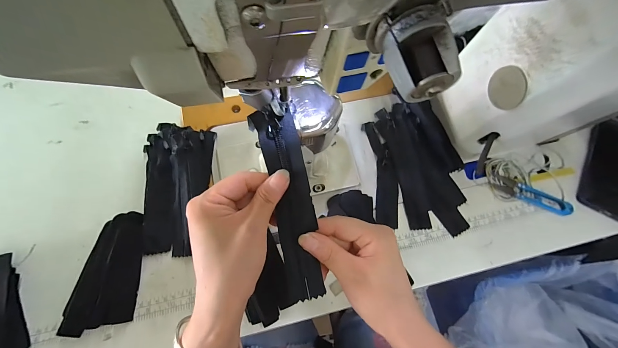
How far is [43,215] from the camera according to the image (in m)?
0.359

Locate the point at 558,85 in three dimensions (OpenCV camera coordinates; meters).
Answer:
(0.234, -0.083, 0.246)

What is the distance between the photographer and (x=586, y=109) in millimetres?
356

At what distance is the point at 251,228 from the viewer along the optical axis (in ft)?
0.676

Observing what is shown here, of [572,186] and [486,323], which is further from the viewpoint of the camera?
[486,323]

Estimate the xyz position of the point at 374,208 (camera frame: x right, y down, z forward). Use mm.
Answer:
(95, 50, 382)

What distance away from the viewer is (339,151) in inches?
15.54

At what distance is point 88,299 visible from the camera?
321 mm

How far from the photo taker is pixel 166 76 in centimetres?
9.4

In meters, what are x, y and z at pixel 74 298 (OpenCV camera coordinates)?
(-0.290, 0.153, 0.323)

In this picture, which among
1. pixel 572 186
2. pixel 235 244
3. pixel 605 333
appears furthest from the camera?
pixel 605 333

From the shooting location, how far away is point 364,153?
0.408m

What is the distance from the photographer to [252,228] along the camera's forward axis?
20.7 centimetres

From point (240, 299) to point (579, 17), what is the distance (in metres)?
0.356

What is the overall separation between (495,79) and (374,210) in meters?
0.215

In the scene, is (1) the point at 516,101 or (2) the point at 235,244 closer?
(2) the point at 235,244

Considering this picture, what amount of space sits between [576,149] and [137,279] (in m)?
0.704

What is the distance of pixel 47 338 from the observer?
1.028 ft

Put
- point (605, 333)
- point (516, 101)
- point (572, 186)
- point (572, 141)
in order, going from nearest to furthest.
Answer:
point (516, 101) → point (572, 186) → point (572, 141) → point (605, 333)

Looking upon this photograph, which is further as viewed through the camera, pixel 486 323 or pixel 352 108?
pixel 486 323

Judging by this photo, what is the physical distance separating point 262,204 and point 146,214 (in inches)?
9.41

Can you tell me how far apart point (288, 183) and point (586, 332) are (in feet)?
2.474

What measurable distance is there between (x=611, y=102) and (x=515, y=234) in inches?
7.93
